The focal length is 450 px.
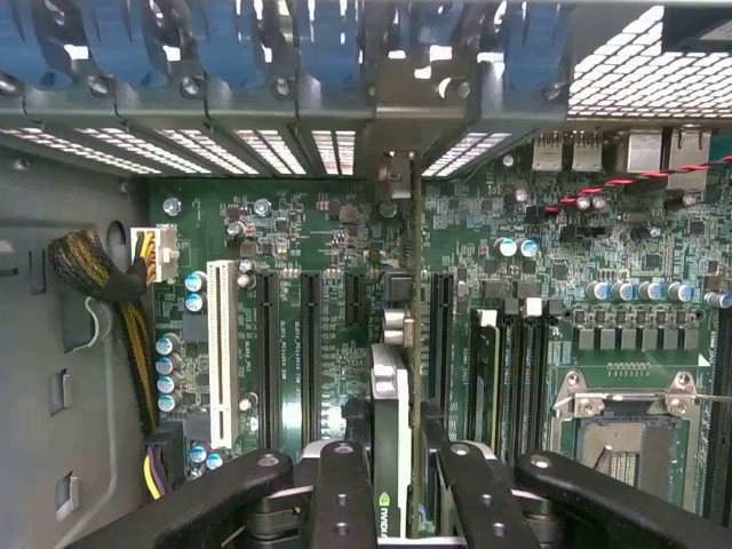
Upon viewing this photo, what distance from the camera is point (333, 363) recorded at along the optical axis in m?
0.220

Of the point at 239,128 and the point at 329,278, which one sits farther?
the point at 329,278

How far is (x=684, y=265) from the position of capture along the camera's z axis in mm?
220

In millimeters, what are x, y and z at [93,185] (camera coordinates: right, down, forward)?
(-107, -37, 176)

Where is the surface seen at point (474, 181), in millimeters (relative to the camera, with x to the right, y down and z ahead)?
(52, -47, 214)

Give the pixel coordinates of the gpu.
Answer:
[390, 400]

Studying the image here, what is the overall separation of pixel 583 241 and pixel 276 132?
0.541 ft

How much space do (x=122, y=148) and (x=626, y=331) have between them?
227 millimetres

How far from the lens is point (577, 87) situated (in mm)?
144

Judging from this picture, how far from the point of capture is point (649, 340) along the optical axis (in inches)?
8.57

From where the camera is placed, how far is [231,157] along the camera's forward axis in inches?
6.15

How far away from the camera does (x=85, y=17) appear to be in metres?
0.085

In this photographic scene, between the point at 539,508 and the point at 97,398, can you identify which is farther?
the point at 97,398

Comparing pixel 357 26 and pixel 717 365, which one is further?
pixel 717 365

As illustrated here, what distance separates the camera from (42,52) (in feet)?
0.289

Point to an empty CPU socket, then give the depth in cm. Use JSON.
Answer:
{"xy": [618, 423], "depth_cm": 22.4}

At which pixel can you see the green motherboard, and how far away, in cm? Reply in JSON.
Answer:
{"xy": [296, 228], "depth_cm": 21.4}

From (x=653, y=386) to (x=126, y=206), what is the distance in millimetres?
269

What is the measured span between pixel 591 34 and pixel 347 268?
5.40 inches

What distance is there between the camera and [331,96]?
102 millimetres
